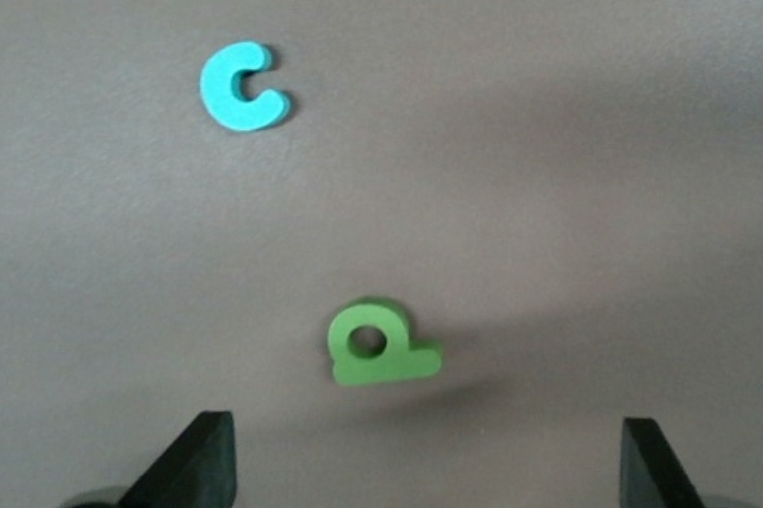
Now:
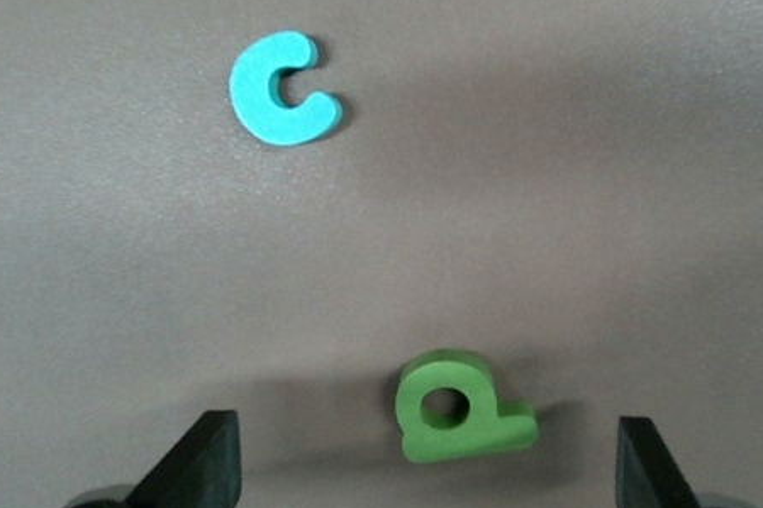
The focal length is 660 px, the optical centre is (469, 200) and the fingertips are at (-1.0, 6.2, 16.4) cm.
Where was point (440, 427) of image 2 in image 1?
[363, 357]
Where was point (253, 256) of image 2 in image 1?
[217, 219]
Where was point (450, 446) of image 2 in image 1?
[371, 372]
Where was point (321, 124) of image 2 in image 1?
[272, 115]
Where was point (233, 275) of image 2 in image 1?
[201, 234]
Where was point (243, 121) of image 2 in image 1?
[210, 111]
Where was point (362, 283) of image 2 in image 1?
[304, 242]
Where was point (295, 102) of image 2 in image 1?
[252, 97]
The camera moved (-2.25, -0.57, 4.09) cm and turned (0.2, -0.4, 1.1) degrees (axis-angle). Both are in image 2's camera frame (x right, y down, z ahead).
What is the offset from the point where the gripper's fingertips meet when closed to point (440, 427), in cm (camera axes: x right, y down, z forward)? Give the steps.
Same point in image 1: (363, 357)
Lens distortion: small
With the camera's turn undone = (363, 357) rotated by (-0.2, 0.4, -1.1) degrees = (371, 361)
Disparity in x = 371 - 440 = -69 px
Pixels from centre = 371 - 469 = -98 px
Depth = (focal length × move right - pixels from centre × move ahead) / disparity = (660 × (-2.25) - (-98) × 4.09) / (-69) = (-1485 - (-400.82)) / (-69) = -1084.18 / (-69) = 15.7 cm
Right of the camera = (x - centre x) × depth / focal length = (440 - 469) × 15.7 / 660 = -0.7 cm
Down from the camera = (y - centre y) × depth / focal length = (427 - 200) × 15.7 / 660 = 5.4 cm
Offset = (right, down, depth) - fingertips = (-0.7, 5.4, 15.7) - (-1.0, 6.2, 16.4) = (0.3, -0.8, -0.7) cm
Would the fingertips close on that exact spot? yes
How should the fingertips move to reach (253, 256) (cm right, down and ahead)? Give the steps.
Same point in image 1: (217, 219)
Lens distortion: small
With the camera's turn undone = (217, 219) rotated by (-0.2, 0.4, -1.1) degrees = (223, 226)
Disparity in x = 223 - 253 = -30 px
Pixels from centre = 223 - 469 = -246 px
Depth = (focal length × move right - pixels from centre × move ahead) / disparity = (660 × (-2.25) - (-246) × 4.09) / (-30) = (-1485 - (-1006.14)) / (-30) = -478.86 / (-30) = 16.0 cm
Right of the camera = (x - centre x) × depth / focal length = (253 - 469) × 16.0 / 660 = -5.2 cm
Down from the camera = (y - centre y) × depth / focal length = (256 - 200) × 16.0 / 660 = 1.4 cm
Offset = (right, down, depth) - fingertips = (-5.2, 1.4, 16.0) - (-1.0, 6.2, 16.4) = (-4.2, -4.8, -0.4) cm
Would the fingertips close on that exact spot? no
